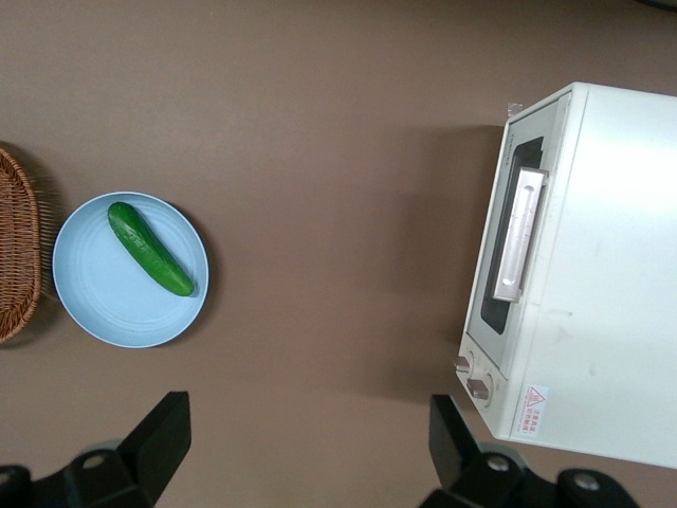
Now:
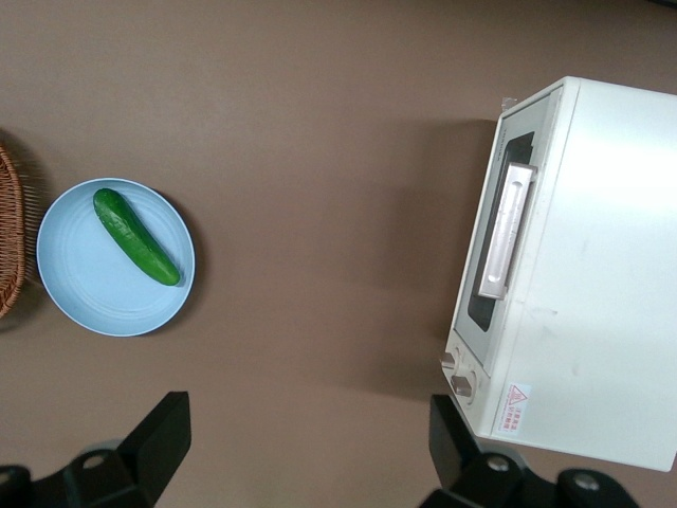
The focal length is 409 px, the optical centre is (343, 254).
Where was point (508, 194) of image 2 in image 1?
[520, 198]
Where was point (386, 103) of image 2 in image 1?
[394, 111]
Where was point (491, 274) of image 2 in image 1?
[505, 277]
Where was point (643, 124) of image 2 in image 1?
[652, 127]
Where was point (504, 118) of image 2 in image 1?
[511, 123]
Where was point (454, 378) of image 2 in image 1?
[469, 381]
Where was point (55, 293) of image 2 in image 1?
[71, 306]
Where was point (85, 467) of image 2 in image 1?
on the gripper
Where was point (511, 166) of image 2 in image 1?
[522, 171]
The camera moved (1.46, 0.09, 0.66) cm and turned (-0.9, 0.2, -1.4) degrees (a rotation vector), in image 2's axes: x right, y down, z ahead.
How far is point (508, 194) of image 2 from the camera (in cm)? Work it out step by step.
Match in image 1: (520, 198)
Lens distortion: small
Corrected for the turn = (520, 198) rotated by (0.9, -0.2, 1.4) degrees = (520, 196)
Shift in x = 520 - 508 = 12 px
Pixels from centre = 520 - 343 = 177 px
Depth = (focal length * move right - pixels from centre * move ahead) / shift = (409 * 1.46 - 177 * 0.66) / 12 = (597.14 - 116.82) / 12 = 480.32 / 12 = 40.0 cm
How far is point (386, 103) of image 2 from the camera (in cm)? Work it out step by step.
Match in image 1: (394, 111)
Lens distortion: small
Corrected for the turn = (394, 111) rotated by (0.9, -0.2, 1.4) degrees = (396, 105)
Shift in x = 396 - 386 = 10 px
Pixels from centre = 396 - 343 = 53 px
Depth = (focal length * move right - pixels from centre * move ahead) / shift = (409 * 1.46 - 53 * 0.66) / 10 = (597.14 - 34.98) / 10 = 562.16 / 10 = 56.2 cm
